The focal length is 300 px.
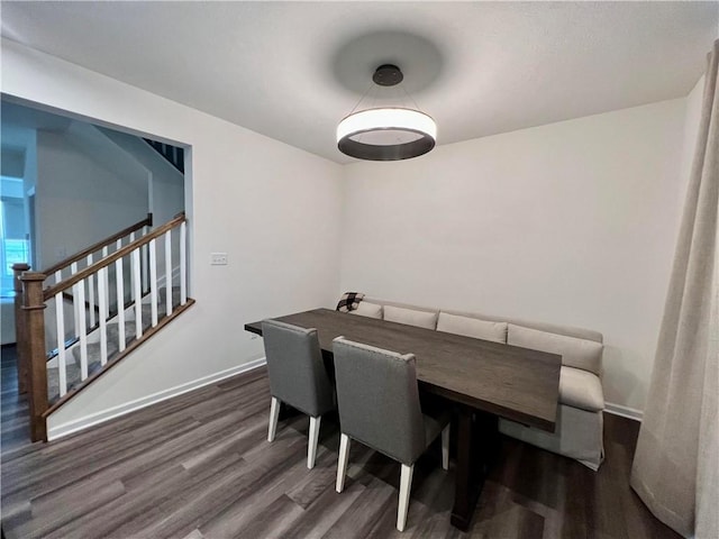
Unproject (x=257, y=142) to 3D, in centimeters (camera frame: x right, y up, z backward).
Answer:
(-108, 135, -317)

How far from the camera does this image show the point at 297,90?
2.28 metres

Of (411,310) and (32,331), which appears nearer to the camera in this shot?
(32,331)

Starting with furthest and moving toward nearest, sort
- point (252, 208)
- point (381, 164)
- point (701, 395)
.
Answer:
point (381, 164) > point (252, 208) > point (701, 395)

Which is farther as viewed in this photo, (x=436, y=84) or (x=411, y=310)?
(x=411, y=310)

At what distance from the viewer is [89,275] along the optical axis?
2223mm

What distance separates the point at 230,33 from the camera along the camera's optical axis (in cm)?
169

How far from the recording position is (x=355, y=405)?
1.59m

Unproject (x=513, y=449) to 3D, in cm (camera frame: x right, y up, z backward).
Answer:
(110, -129, -213)

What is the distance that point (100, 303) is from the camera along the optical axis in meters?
2.27

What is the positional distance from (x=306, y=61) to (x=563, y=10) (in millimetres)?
1409

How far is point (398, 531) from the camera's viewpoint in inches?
57.4

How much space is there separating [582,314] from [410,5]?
8.86 ft

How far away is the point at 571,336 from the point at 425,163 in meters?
2.28

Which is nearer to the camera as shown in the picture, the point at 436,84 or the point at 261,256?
the point at 436,84

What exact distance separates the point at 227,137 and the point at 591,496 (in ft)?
12.7

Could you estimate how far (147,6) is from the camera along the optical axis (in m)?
1.51

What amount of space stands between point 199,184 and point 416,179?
2315mm

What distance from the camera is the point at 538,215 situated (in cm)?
282

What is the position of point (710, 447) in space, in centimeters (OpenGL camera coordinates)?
(151, -76, -128)

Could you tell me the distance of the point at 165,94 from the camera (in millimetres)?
2441

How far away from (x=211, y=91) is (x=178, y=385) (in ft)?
8.27

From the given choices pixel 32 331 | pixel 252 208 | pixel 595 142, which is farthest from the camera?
pixel 252 208
